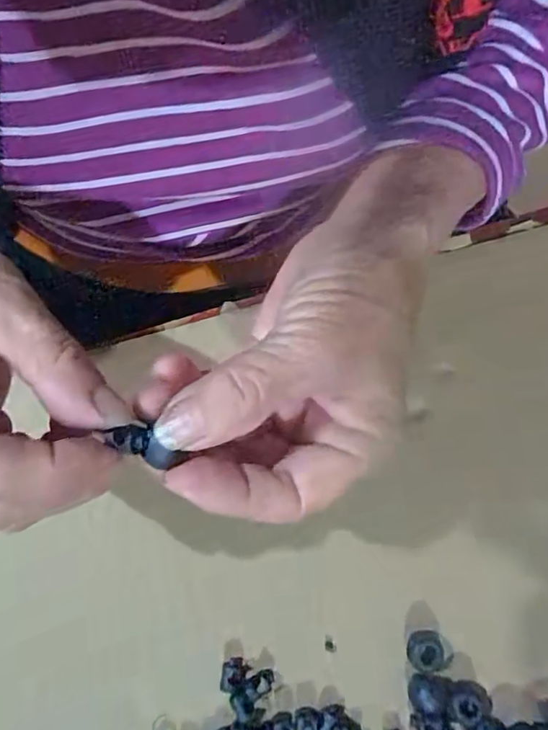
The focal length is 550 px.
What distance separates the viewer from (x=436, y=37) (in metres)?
0.208

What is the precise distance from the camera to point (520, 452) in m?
0.289

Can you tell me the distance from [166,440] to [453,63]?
0.640ft

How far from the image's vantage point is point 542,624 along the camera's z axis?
26.9 centimetres

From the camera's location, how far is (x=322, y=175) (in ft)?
0.805

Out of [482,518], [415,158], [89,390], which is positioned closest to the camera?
[89,390]

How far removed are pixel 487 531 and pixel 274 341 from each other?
17.8cm

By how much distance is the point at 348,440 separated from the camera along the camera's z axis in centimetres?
18.5

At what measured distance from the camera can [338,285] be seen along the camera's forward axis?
0.174 metres

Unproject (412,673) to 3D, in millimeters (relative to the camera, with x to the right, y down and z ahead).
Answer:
(60, 134, 254)

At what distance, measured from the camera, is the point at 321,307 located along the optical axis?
0.171m

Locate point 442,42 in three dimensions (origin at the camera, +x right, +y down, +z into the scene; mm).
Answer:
(68, -130, 212)

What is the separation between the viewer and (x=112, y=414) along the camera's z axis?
165 millimetres

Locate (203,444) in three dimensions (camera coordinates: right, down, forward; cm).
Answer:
(-2.1, 2.3, 16.4)

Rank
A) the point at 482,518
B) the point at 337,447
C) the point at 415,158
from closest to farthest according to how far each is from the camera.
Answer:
1. the point at 337,447
2. the point at 415,158
3. the point at 482,518

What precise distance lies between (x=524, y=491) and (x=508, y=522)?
0.018m

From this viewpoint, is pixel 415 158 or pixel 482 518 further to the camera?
pixel 482 518

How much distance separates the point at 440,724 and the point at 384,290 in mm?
195

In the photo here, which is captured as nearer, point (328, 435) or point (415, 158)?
point (328, 435)

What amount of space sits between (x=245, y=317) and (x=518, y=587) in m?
0.186

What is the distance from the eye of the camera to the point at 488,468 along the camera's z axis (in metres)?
0.285

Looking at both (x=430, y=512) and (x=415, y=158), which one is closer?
(x=415, y=158)

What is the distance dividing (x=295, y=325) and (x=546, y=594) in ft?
0.661
